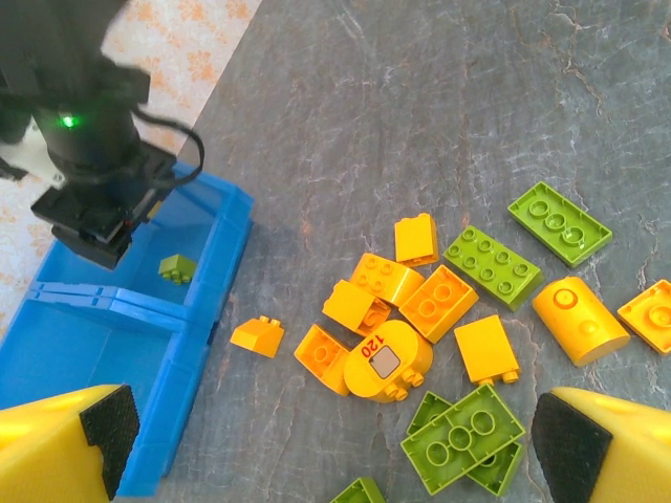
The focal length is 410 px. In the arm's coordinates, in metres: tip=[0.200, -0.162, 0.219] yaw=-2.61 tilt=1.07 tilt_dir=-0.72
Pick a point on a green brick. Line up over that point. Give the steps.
Green brick: at (506, 275)
Spot straight below the gripper: (505, 457)
Gap right in the picture ≈ 0.022 m
Gap up in the picture ≈ 0.113 m
Picture right, in the arm's axes = (cos(yaw), sin(yaw)) = (cos(-2.61), sin(-2.61)) = (-0.862, -0.507)
Picture up, in the arm's axes = (-sin(yaw), cos(yaw)) = (0.507, -0.862)
Move = gap right × picture right + gap up × picture up = 0.022 × (-0.862, -0.507) + 0.113 × (0.507, -0.862) = (0.038, -0.109) m
New position = tip + move = (0.200, -0.162) + (0.038, -0.109) = (0.238, -0.271) m
Distance to move = √(0.038² + (-0.109)²) = 0.115 m
Lined up before the move (within 0.02 m)? 0.115 ≥ 0.02, so no
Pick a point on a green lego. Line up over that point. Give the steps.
Green lego: at (548, 215)
Spot straight below the gripper: (505, 457)
Gap right in the picture ≈ 0.059 m
Gap up in the picture ≈ 0.153 m
Picture right, in the arm's axes = (cos(yaw), sin(yaw)) = (cos(-2.61), sin(-2.61)) = (-0.862, -0.507)
Picture up, in the arm's axes = (-sin(yaw), cos(yaw)) = (0.507, -0.862)
Move = gap right × picture right + gap up × picture up = 0.059 × (-0.862, -0.507) + 0.153 × (0.507, -0.862) = (0.027, -0.162) m
New position = tip + move = (0.200, -0.162) + (0.027, -0.162) = (0.227, -0.324) m
Distance to move = √(0.027² + (-0.162)²) = 0.164 m
Lined up before the move (within 0.02 m)? 0.164 ≥ 0.02, so no
